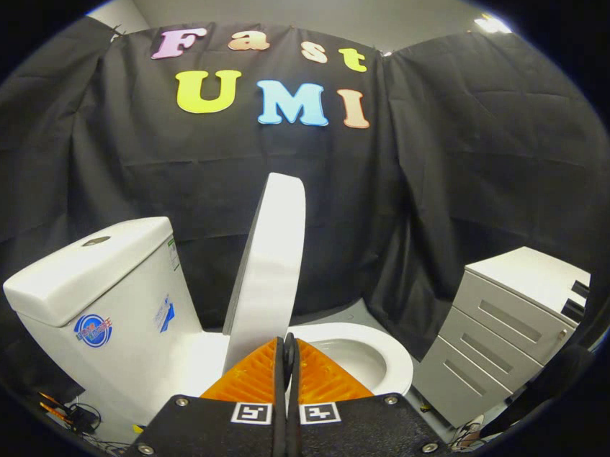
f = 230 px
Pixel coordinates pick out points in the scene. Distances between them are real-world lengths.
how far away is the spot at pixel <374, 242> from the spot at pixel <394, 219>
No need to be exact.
0.2 m

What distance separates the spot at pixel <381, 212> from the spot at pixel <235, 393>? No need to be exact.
1.4 m

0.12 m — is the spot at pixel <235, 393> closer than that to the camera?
Yes

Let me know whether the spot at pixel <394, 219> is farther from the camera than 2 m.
No

